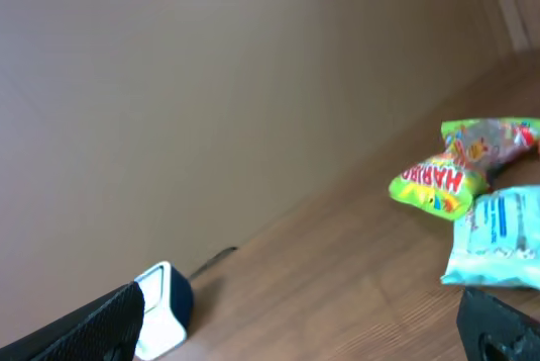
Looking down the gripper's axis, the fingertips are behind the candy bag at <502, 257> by 137 mm.
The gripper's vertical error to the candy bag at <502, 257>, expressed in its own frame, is 89 mm down.
